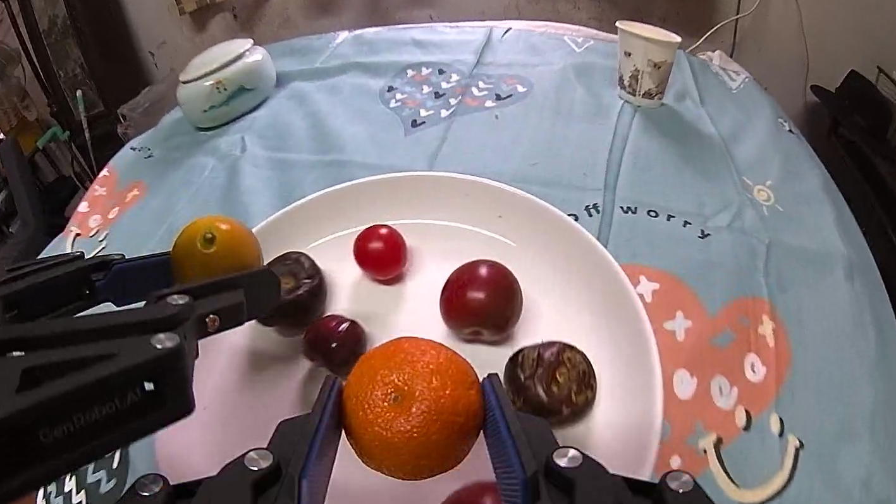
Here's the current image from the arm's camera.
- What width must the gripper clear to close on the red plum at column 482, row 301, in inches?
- 1.6 inches.
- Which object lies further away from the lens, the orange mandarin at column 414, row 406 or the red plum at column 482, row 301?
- The red plum.
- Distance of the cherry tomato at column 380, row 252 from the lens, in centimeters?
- 21.5 centimeters.
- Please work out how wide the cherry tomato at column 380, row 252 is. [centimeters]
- 3.2 centimeters.
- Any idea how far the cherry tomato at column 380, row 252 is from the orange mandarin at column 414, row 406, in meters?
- 0.126 meters.
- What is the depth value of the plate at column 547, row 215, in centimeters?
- 20.7 centimeters.
